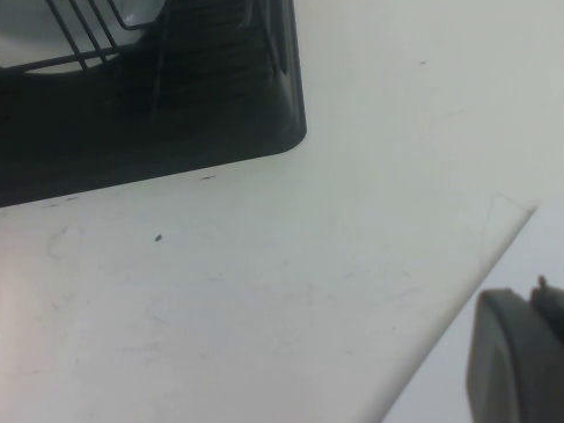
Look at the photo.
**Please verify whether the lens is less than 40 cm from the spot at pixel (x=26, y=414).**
Yes

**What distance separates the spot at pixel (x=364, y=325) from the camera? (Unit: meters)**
~0.289 m

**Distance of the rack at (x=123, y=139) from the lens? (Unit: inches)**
~15.4 in

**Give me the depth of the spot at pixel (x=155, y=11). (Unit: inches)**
~18.2 in

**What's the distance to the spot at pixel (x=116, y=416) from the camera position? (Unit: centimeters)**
~28.2 cm

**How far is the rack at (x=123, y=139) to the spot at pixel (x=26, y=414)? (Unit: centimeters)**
~16.1 cm

